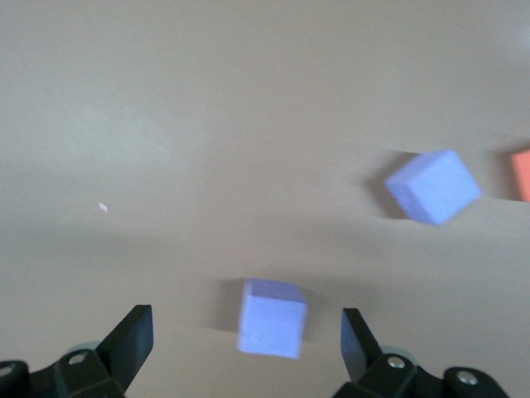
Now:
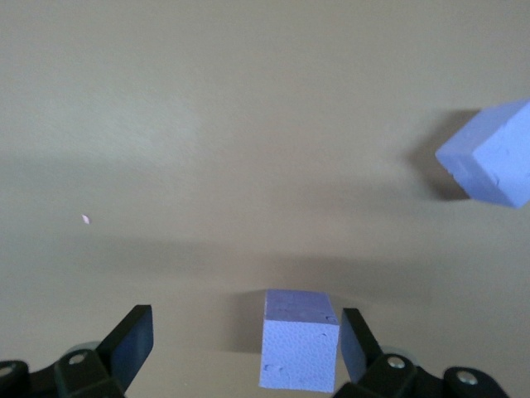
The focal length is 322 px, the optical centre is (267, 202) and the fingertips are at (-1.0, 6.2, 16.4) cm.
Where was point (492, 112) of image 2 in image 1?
[426, 156]
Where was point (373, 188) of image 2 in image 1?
[338, 204]
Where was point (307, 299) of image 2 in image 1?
[281, 287]
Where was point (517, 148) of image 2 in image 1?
[439, 183]
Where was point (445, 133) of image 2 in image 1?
[393, 167]
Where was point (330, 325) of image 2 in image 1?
[300, 303]
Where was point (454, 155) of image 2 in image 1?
[398, 184]
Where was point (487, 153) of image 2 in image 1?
[419, 185]
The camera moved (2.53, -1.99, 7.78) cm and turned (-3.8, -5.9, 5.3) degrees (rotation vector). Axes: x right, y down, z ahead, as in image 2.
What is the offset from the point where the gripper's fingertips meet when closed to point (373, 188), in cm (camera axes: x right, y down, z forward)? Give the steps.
Match in image 1: (338, 204)
Lens distortion: small
Without the rotation = (338, 204) rotated by (3.8, 5.9, -5.3) degrees = (373, 174)
Disparity in y = 174 - 188 = -14 px
Pixels from centre = 174 - 202 = -28 px
Depth = (focal length * move down - pixels from centre * move ahead) / disparity = (322 * (-1.99) - (-28) * 7.78) / (-14) = (-640.78 - (-217.84)) / (-14) = -422.94 / (-14) = 30.2 cm
Right of the camera = (x - centre x) * depth / focal length = (373 - 267) * 30.2 / 322 = 9.9 cm
Down from the camera = (y - centre y) * depth / focal length = (188 - 202) * 30.2 / 322 = -1.3 cm
Offset = (right, down, depth) - fingertips = (9.9, -1.3, 30.2) - (-1.0, 6.2, 16.4) = (10.9, -7.5, 13.8) cm
If I closed now, would that point be between the fingertips? no
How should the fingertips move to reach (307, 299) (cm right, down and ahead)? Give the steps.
Match in image 1: (281, 287)
Lens distortion: small
Without the rotation = (281, 287) rotated by (3.8, 5.9, -5.3) degrees = (321, 262)
Disparity in y = 262 - 299 = -37 px
Pixels from centre = 262 - 202 = 60 px
Depth = (focal length * move down - pixels from centre * move ahead) / disparity = (322 * (-1.99) - 60 * 7.78) / (-37) = (-640.78 - 466.8) / (-37) = -1107.58 / (-37) = 29.9 cm
Right of the camera = (x - centre x) * depth / focal length = (307 - 267) * 29.9 / 322 = 3.7 cm
Down from the camera = (y - centre y) * depth / focal length = (299 - 202) * 29.9 / 322 = 9.0 cm
Offset = (right, down, depth) - fingertips = (3.7, 9.0, 29.9) - (-1.0, 6.2, 16.4) = (4.7, 2.8, 13.5) cm
If I closed now, would that point be between the fingertips? no
